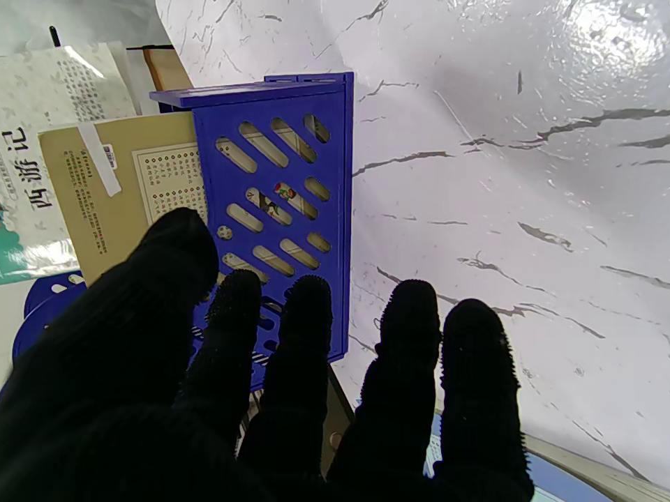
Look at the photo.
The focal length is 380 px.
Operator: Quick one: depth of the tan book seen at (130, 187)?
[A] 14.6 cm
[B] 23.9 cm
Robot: [B]
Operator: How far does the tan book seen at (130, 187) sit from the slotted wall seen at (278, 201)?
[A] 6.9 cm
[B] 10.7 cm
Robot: [B]
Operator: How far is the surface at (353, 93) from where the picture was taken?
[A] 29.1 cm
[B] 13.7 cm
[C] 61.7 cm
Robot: [A]
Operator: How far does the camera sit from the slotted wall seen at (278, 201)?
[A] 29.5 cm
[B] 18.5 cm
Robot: [A]
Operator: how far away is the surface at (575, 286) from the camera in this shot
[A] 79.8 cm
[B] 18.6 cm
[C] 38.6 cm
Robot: [B]
